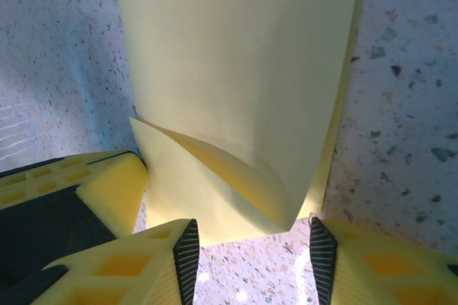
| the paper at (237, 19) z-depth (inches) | 3 |
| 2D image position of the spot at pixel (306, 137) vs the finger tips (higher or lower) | higher |
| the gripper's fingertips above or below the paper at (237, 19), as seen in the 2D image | below |
